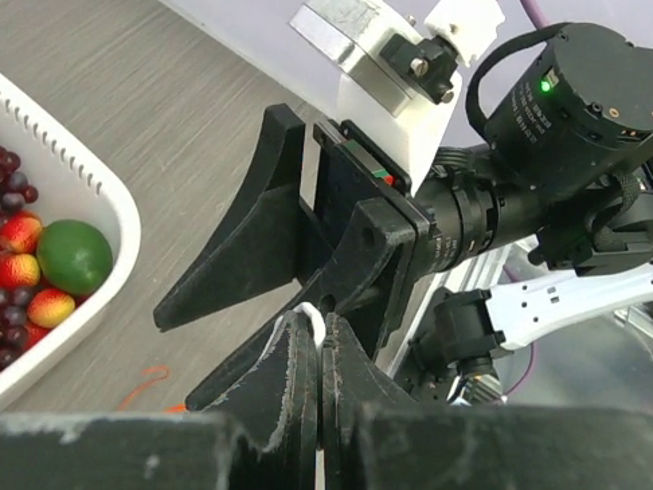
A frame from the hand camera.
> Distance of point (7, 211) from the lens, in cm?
52.6 cm.
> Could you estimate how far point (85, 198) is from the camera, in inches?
19.9 in.
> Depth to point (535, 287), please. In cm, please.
52.9 cm.
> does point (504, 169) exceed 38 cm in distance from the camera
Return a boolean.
False
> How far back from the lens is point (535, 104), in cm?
21.5 cm.
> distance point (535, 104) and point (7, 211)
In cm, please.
51.1 cm.
